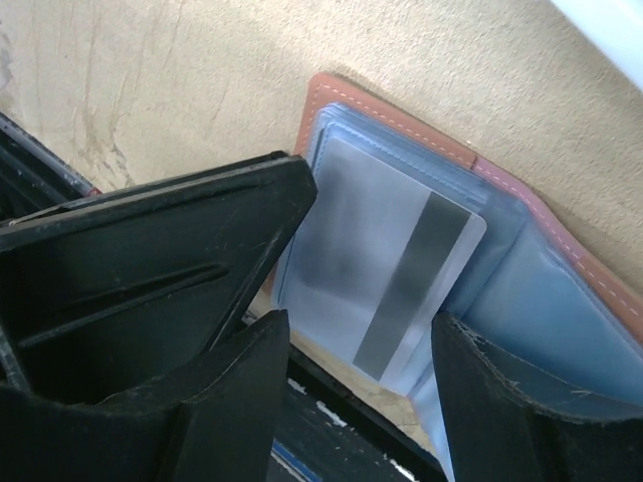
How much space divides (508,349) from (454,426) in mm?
40

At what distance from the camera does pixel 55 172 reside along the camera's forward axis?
0.30 meters

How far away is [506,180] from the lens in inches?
4.77

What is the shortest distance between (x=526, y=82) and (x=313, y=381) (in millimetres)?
170

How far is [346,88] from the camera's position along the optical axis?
14.1cm

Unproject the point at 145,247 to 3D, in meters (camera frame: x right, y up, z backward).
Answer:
(-0.046, -0.002, -0.119)

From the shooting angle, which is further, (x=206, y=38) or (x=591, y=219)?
(x=206, y=38)

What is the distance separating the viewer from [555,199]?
116mm

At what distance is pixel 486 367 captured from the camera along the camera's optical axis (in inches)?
3.48

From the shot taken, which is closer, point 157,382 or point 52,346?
point 157,382

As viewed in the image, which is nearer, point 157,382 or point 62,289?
point 157,382

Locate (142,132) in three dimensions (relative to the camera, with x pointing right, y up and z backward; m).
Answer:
(-0.088, 0.054, -0.224)

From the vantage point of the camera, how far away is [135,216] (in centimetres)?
11.5

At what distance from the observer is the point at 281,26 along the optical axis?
0.489 feet

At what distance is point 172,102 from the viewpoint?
201mm

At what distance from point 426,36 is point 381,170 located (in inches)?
1.55

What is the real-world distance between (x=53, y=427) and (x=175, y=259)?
8.1 centimetres

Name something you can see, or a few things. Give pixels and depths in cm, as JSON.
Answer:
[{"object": "pale credit card", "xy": [372, 252], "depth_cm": 14.4}]
